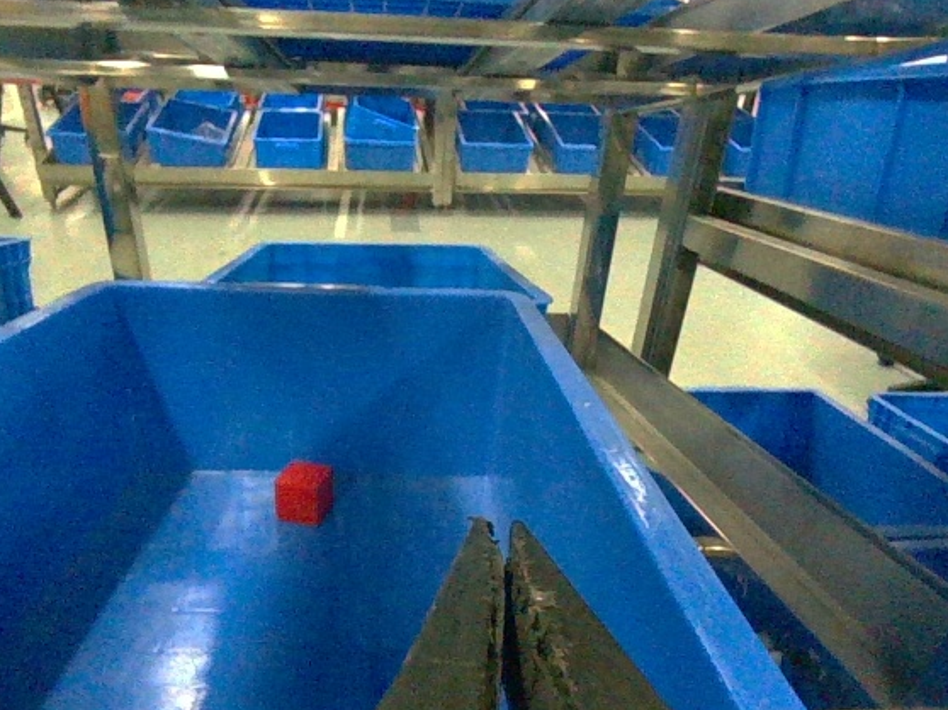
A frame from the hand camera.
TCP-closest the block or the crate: crate
